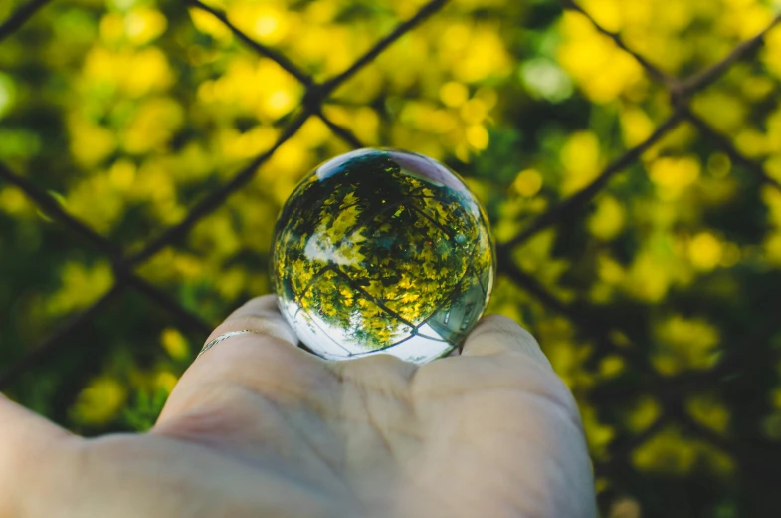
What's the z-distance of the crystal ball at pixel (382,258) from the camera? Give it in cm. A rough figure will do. 29 centimeters
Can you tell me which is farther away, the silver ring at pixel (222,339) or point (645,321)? Point (645,321)
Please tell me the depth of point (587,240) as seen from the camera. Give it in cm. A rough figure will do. 40 centimeters
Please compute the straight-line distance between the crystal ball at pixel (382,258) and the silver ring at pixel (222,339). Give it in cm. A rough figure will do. 5 centimeters
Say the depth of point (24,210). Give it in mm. 408 millimeters
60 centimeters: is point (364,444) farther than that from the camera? No
